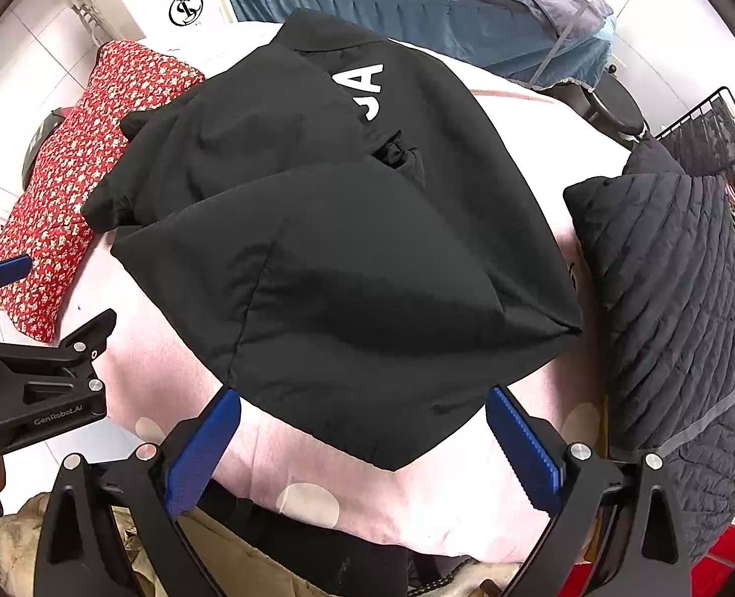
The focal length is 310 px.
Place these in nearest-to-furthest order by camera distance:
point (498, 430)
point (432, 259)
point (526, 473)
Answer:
point (526, 473) < point (498, 430) < point (432, 259)

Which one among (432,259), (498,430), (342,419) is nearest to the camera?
(498,430)

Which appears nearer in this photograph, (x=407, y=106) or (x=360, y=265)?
(x=360, y=265)

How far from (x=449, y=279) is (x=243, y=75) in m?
0.360

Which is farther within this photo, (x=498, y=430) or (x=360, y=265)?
(x=360, y=265)

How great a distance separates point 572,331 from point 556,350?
0.024 m

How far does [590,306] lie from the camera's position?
13.09 inches

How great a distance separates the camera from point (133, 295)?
302 mm

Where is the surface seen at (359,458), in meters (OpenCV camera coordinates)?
(-0.008, 0.169, 0.290)

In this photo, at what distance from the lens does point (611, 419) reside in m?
0.240

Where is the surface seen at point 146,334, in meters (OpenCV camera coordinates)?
(-0.269, 0.043, 0.299)

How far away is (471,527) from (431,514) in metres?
0.059

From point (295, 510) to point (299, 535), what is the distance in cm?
3.7

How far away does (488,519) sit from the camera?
0.918 feet

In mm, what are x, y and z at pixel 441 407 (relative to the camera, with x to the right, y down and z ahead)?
(72, 104, 275)

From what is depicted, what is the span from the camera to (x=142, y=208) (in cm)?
26.9

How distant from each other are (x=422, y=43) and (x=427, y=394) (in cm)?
104.2

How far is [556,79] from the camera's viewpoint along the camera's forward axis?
0.606m

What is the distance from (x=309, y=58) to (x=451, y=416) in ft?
1.552

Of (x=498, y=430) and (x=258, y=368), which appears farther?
(x=258, y=368)

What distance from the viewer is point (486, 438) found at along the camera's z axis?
30.7 cm

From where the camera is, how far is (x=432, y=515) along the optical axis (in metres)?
0.282

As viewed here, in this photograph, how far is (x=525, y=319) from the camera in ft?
0.792
